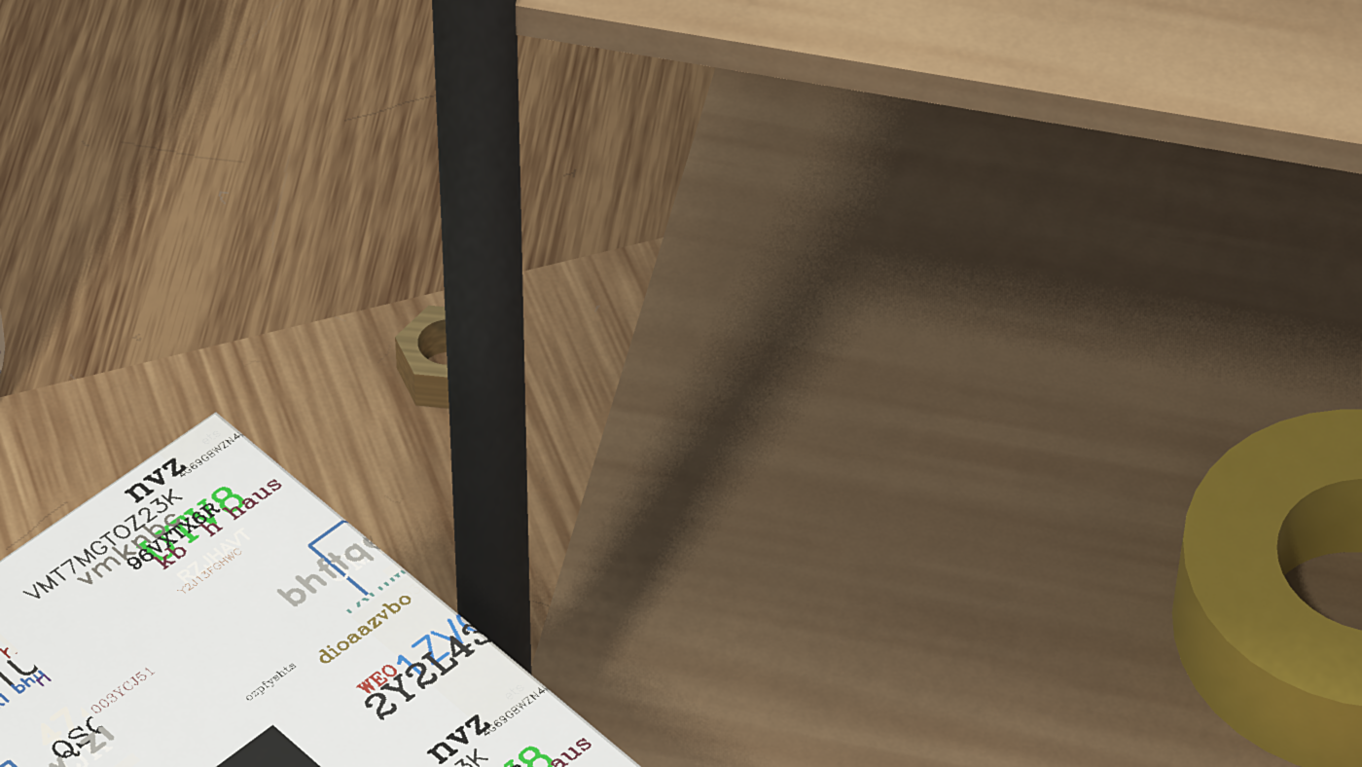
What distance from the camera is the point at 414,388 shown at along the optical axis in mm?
769

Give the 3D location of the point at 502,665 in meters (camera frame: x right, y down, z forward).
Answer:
(-0.024, 0.039, 0.611)

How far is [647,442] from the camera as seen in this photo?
76.1cm

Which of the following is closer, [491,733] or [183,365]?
[491,733]

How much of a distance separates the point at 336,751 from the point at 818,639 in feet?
0.489

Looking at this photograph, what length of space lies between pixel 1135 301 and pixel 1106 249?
0.013 m

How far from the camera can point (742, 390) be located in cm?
76.9

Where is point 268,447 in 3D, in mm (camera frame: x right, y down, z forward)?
(-71, 11, 766)

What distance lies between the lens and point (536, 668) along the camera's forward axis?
28.68 inches

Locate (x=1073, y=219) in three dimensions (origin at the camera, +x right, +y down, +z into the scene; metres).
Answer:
(0.070, -0.029, 0.796)

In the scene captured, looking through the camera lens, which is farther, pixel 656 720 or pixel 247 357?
pixel 247 357

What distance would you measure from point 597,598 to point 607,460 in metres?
0.030

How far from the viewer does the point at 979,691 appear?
726 millimetres

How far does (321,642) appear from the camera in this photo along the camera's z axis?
0.613m

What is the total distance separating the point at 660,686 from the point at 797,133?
12.8 cm

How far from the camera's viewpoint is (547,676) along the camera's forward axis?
0.727 m

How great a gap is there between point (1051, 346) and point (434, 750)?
0.682 ft

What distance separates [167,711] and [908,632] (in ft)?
0.550

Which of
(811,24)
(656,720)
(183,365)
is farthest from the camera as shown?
(183,365)

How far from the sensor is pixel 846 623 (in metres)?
0.735

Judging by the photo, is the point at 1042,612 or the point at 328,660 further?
the point at 1042,612

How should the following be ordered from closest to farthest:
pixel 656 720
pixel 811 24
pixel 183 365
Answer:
1. pixel 811 24
2. pixel 656 720
3. pixel 183 365

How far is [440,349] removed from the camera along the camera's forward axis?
780 millimetres
